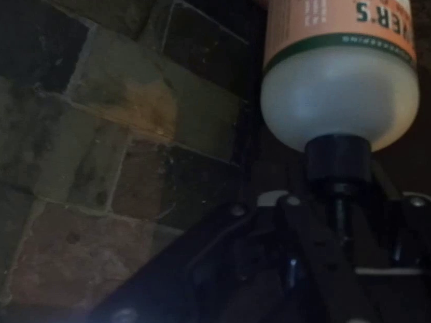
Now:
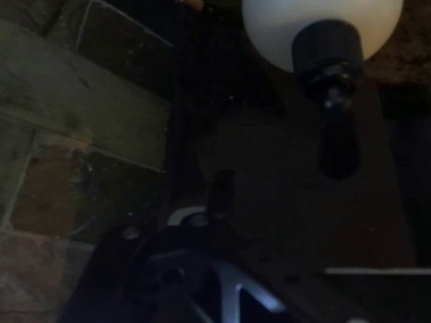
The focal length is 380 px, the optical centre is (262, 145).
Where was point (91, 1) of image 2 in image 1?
[174, 2]
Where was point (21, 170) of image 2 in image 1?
[118, 163]
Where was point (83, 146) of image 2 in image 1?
[166, 141]
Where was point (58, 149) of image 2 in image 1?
[147, 144]
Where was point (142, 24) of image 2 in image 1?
[218, 21]
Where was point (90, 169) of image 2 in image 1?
[172, 161]
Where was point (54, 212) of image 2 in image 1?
[144, 199]
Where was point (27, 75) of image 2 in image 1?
[123, 78]
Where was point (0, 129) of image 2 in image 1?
[103, 127]
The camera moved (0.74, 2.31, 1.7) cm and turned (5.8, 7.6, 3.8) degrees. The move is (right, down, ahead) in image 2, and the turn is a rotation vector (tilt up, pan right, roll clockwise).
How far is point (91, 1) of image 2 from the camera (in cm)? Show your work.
In image 1: (174, 2)
Lens distortion: small
Corrected for the turn = (174, 2) rotated by (-5.8, -7.6, -3.8) degrees = (114, 47)
Disparity in y = 47 - 1 = 46 px
Pixels from centre = 47 - 145 = -98 px
Depth = (focal length × move down - pixels from centre × move ahead) / disparity = (380 × 2.31 - (-98) × 1.7) / 46 = (877.8 - (-166.6)) / 46 = 1044.4 / 46 = 22.7 cm
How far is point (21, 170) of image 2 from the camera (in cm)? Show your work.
In image 1: (118, 163)
Lens distortion: small
Corrected for the turn = (118, 163) rotated by (-5.8, -7.6, -3.8) degrees = (58, 216)
Disparity in y = 216 - 170 = 46 px
Pixels from centre = 216 - 145 = 71 px
Depth = (focal length × move down - pixels from centre × move ahead) / disparity = (380 × 2.31 - 71 × 1.7) / 46 = (877.8 - 120.7) / 46 = 757.1 / 46 = 16.5 cm
